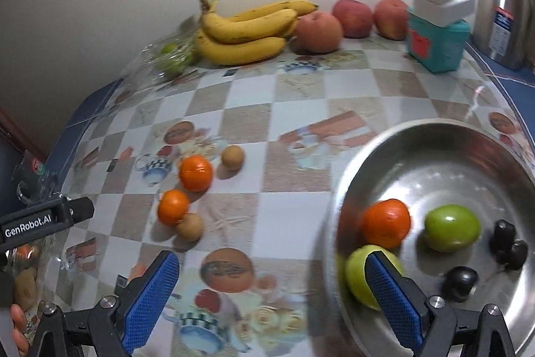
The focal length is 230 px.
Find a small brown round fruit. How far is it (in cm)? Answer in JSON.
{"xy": [190, 227], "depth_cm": 19.8}
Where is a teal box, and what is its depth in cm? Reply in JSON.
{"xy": [437, 47], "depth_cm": 20.6}
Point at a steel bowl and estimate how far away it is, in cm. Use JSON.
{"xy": [424, 164], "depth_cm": 18.5}
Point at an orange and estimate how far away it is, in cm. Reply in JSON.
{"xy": [386, 220], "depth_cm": 14.3}
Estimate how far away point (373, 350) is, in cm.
11.3
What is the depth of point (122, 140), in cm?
33.7
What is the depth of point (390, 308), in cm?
7.6
